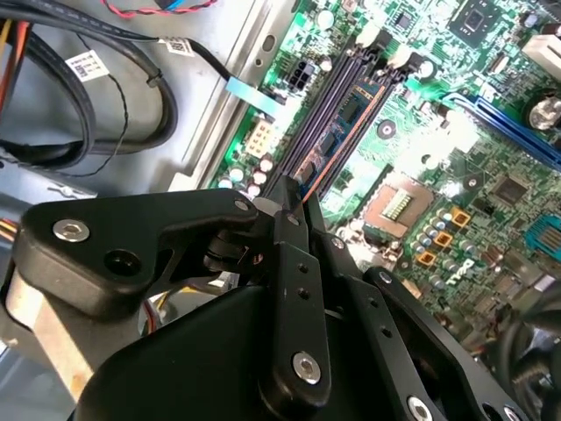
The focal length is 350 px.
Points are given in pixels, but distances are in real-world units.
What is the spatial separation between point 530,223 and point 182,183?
0.823ft

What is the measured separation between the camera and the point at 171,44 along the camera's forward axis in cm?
17.1

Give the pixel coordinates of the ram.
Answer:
(350, 118)

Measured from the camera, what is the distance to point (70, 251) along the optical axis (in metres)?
0.064

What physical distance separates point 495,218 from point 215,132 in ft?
0.677

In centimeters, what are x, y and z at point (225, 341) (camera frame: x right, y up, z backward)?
(-1.1, -2.6, -6.9)

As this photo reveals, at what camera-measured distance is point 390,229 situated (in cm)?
24.2

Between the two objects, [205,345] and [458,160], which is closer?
[205,345]

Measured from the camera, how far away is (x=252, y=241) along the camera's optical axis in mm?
110

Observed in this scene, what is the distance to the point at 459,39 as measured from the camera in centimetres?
19.2

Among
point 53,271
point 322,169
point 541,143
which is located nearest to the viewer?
point 53,271

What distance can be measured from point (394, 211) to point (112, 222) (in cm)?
19.9

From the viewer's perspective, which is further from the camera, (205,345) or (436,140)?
(436,140)

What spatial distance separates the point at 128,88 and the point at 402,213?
0.192 meters

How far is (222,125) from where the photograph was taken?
0.213 meters

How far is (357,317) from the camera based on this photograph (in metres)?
0.085

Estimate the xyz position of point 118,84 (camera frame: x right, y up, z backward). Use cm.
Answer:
(-8.8, 6.8, -18.8)

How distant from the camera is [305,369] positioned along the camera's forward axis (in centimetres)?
6.2
